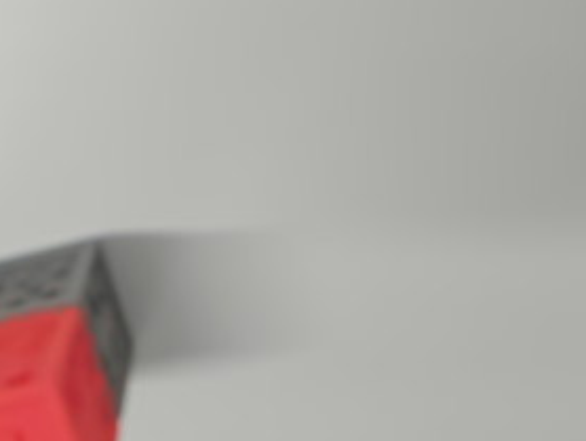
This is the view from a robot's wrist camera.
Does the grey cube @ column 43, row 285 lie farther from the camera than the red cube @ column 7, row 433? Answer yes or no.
Yes.
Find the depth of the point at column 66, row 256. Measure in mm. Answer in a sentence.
The point at column 66, row 256 is at a depth of 422 millimetres.
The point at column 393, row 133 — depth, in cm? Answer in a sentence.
The point at column 393, row 133 is at a depth of 41.6 centimetres.
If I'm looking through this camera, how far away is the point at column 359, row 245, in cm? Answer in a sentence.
From the lens, the point at column 359, row 245 is about 43.2 centimetres away.
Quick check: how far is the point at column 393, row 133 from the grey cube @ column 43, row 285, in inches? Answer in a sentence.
The segment joining the point at column 393, row 133 and the grey cube @ column 43, row 285 has a length of 5.7 inches.
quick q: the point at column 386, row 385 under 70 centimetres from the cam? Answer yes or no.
Yes.
